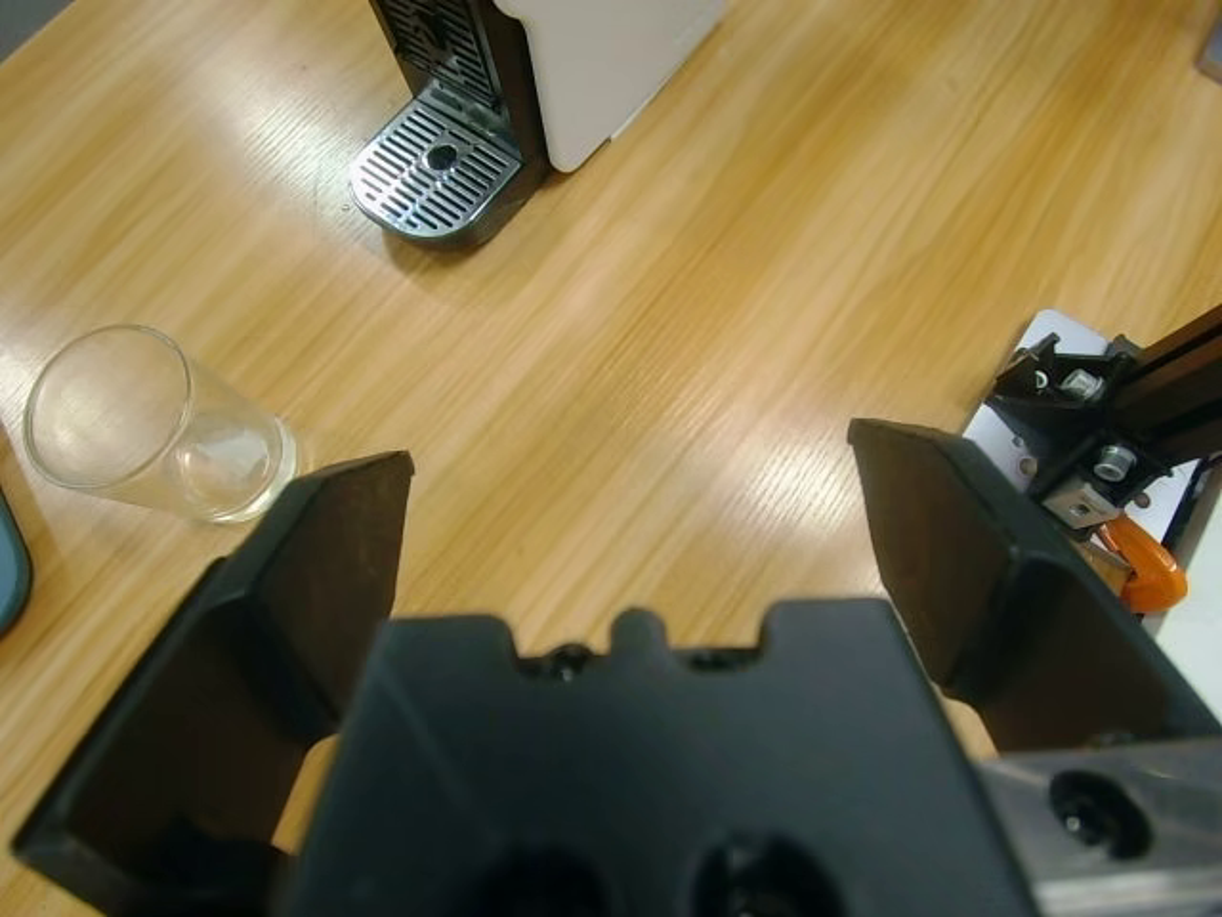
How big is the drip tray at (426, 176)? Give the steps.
Actual size ≈ 7.6 cm
Edges: (385, 227), (467, 128)
Size in the image = √((467 - 385)² + (227 - 128)²) = 129 px
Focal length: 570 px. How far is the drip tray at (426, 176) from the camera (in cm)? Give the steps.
Depth = focal length · actual size / size in the image = 570 · 7.6 / 129 = 33.6 cm
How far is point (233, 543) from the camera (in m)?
0.30
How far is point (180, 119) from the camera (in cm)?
36.3
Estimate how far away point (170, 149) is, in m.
0.36
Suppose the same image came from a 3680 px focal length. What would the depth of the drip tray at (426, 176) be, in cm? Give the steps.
Depth = focal length · actual size / size in the image = 3680 · 7.6 / 129 = 216.8 cm
